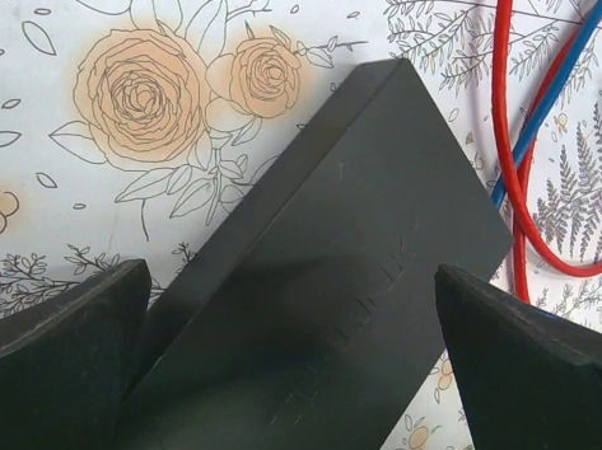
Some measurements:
> Check whether the distance from the camera to the spot at <1, 201> is below 5 cm.
A. No B. Yes
A
> Check whether the distance from the camera to the spot at <519, 65> is below 10 cm.
A. No B. Yes
A
> Check whether the distance from the camera to the spot at <35, 290> is below 30 cm.
A. No B. Yes
B
> Check whether the distance from the camera to the spot at <52, 129> is below 10 cm.
A. No B. Yes
A
> Check whether the distance from the camera to the spot at <70, 27> is below 28 cm.
A. Yes B. No
A
> Check whether the distance from the camera to the spot at <511, 181> is below 10 cm.
A. Yes B. No
B
